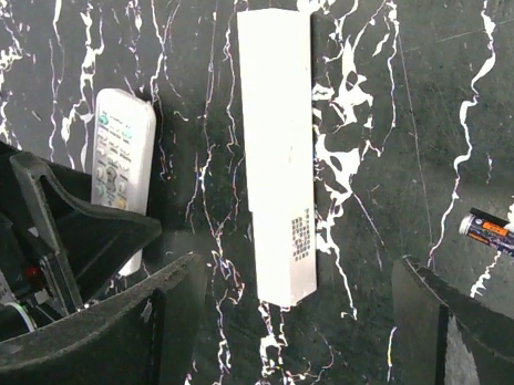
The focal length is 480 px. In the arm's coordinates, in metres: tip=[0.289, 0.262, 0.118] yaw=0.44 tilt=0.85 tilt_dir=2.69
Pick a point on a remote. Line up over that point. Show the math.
Remote: at (125, 120)
Going straight down, the gripper lands at: (425, 201)
Gap right in the image ~ -0.196 m
Gap up in the image ~ 0.032 m
Image right, in the arm's axes = (cos(yaw), sin(yaw)) = (cos(0.44), sin(0.44)) = (0.905, 0.426)
Image up, in the arm's axes = (-sin(yaw), cos(yaw)) = (-0.426, 0.905)
Move = gap right * image right + gap up * image up = -0.196 * (0.905, 0.426) + 0.032 * (-0.426, 0.905) = (-0.191, -0.055) m
Target = tip + move = (0.289, 0.262) + (-0.191, -0.055) = (0.098, 0.207) m
Distance to move = sqrt((-0.191)**2 + (-0.055)**2) = 0.199 m
Lined up to begin with (within 0.02 m)? 0.199 >= 0.02, so no
